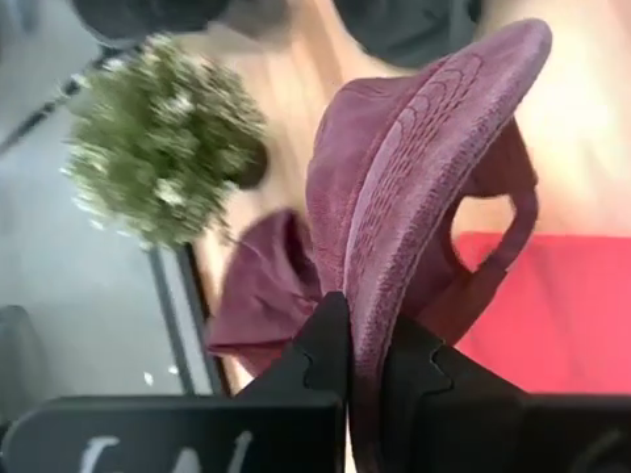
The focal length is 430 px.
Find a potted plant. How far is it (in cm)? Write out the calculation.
Position in the image: (168, 150)
Edges: (119, 224), (212, 61)
Size in pixels = sqrt((212 - 119)^2 + (224 - 61)^2) = 188 px
Real size: about 17.3 cm
Distance from the camera = focal length * real size / size in pixels = 430 * 17.3 / 188 = 39.6 cm
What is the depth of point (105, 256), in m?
2.054
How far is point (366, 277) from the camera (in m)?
0.087
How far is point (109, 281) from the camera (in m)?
2.037
